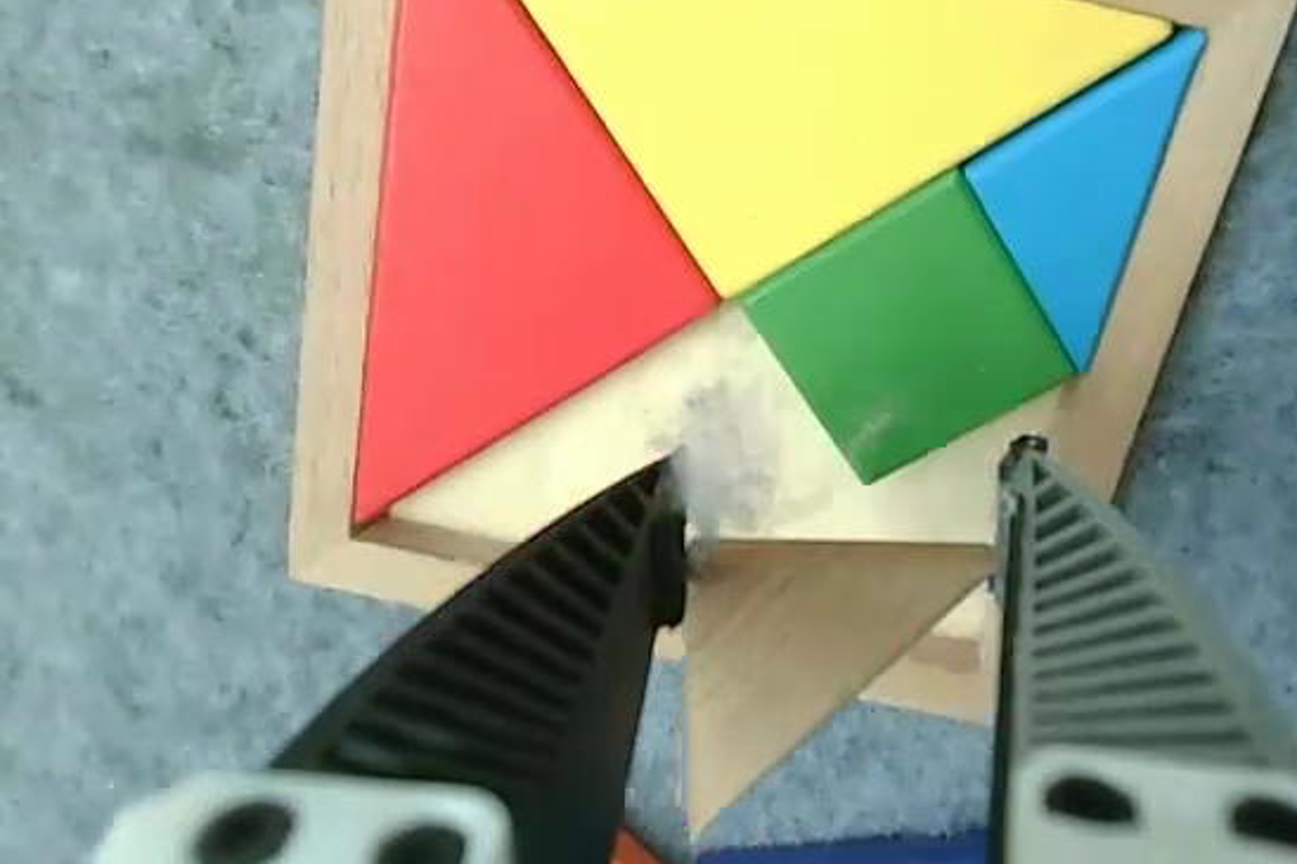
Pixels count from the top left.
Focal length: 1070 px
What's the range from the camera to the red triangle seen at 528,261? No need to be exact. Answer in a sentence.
The red triangle seen at 528,261 sits about 15 centimetres away.
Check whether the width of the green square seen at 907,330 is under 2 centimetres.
No.
